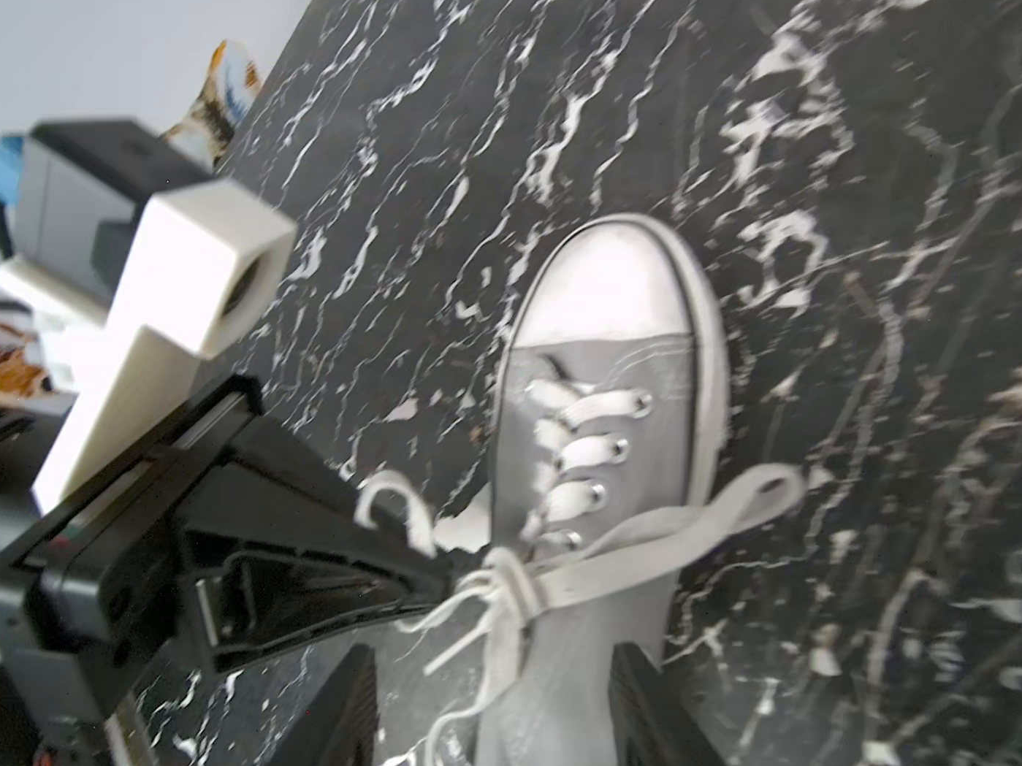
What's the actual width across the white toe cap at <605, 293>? roughly 2.2 in
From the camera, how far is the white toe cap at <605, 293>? I'd estimate 7.1 in.
